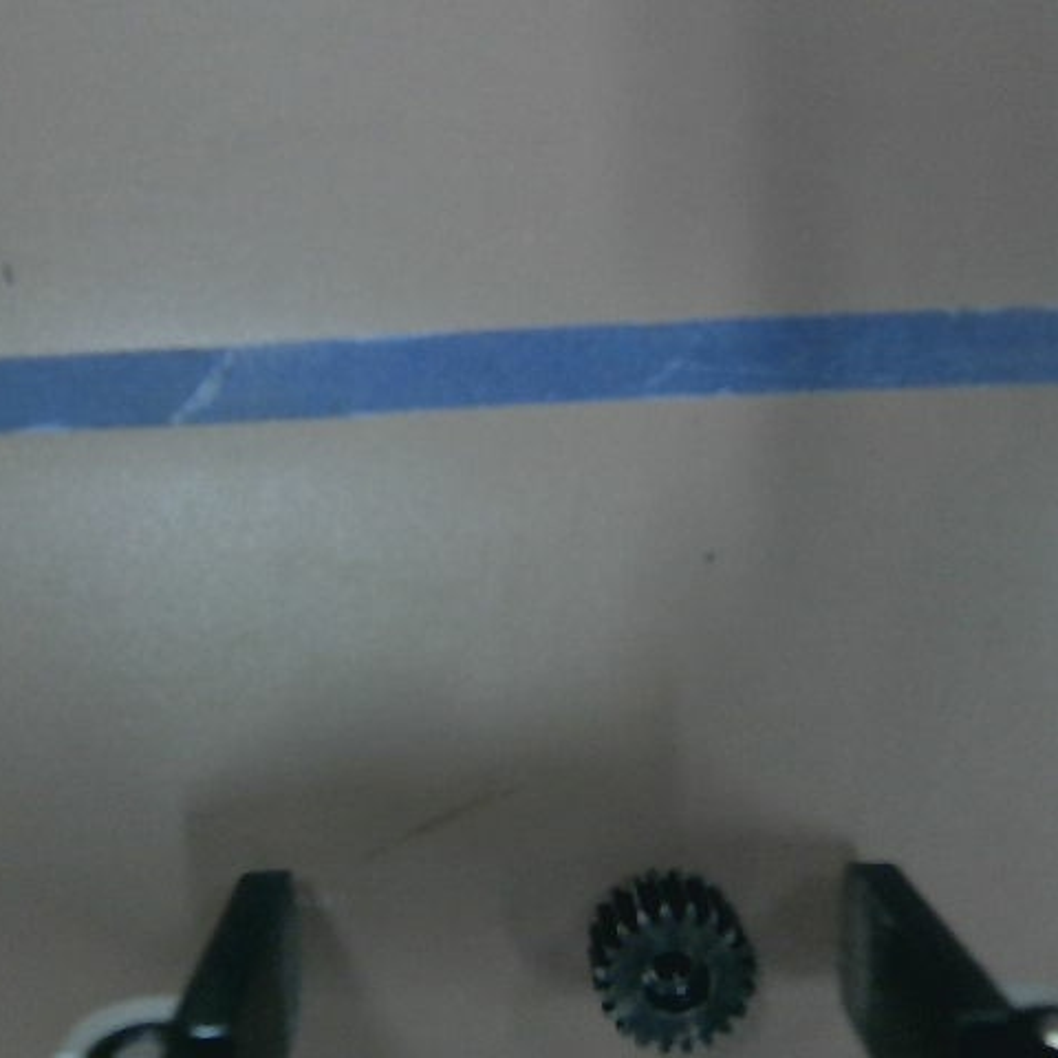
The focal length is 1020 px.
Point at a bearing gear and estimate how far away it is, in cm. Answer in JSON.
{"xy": [673, 964], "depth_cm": 14.8}
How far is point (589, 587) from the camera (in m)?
0.146
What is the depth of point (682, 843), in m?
0.149
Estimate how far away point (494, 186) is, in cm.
14.1
